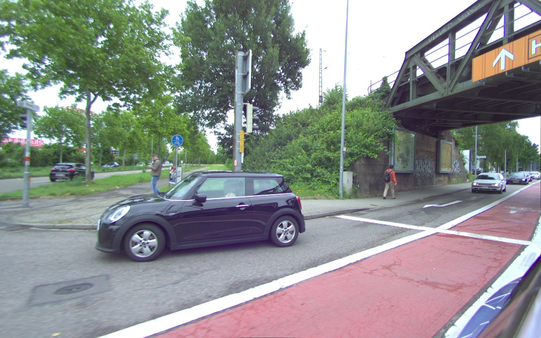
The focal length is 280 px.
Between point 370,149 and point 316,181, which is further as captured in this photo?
point 370,149

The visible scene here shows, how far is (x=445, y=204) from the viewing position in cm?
1248

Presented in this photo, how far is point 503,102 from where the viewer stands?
17.8 metres

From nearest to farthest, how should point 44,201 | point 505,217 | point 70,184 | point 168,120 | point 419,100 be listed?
point 505,217
point 44,201
point 70,184
point 419,100
point 168,120

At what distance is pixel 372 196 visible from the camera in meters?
14.7

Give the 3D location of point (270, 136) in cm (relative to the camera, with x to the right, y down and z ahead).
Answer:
(30, -213, 2137)

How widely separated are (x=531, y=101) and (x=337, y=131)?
40.2 ft

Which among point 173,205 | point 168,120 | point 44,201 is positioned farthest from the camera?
point 168,120

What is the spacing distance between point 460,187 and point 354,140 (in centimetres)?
1297

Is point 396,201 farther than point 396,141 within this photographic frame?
No

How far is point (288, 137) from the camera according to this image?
19405 millimetres

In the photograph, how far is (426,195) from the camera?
53.3 feet

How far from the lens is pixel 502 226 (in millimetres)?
7365

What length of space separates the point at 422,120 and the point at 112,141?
6318 cm

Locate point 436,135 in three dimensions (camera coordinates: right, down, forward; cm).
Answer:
(1651, -289, 2728)

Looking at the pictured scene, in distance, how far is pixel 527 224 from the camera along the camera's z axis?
308 inches

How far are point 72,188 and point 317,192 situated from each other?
40.0ft

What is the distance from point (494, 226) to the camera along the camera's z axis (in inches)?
294

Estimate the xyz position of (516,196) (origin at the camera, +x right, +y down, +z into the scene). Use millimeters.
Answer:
(14945, 1748, 16779)

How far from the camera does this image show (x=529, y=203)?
1296 centimetres

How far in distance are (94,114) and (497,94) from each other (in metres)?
65.4

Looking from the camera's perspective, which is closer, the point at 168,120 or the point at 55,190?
the point at 55,190

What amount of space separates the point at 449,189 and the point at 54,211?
22978 millimetres
